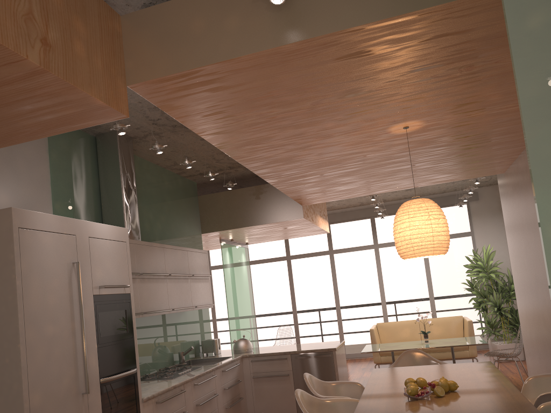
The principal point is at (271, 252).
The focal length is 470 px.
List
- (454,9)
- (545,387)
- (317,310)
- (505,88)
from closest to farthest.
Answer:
(454,9) < (505,88) < (545,387) < (317,310)

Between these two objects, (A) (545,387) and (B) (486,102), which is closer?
(B) (486,102)

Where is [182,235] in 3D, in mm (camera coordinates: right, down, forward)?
(-1214, -227, 6413)

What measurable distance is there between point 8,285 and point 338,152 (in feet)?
9.16

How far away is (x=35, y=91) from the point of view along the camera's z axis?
2125mm

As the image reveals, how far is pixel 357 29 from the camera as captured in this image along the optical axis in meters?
2.24

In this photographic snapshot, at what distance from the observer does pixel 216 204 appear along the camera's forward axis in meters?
6.99

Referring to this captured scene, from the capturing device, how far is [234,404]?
17.9 ft

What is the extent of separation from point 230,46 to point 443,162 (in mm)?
3300

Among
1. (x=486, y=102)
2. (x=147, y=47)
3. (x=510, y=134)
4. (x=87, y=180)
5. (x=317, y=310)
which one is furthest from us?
(x=317, y=310)

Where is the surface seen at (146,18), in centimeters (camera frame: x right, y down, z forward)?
(-67, -125, 253)

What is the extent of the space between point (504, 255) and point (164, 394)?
825 centimetres

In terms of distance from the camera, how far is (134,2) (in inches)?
110

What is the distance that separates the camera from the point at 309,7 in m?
2.28

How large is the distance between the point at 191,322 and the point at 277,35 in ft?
15.2

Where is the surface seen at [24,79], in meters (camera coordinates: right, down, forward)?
(-1.05, -0.73, 2.02)

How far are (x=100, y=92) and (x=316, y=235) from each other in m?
8.93

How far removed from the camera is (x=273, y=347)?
21.2 ft

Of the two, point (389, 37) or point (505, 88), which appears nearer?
point (389, 37)

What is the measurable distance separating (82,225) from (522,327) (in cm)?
540

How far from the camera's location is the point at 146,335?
5259 millimetres

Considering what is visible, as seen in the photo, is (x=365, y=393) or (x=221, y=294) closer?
(x=365, y=393)

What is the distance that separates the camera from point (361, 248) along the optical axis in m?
10.7
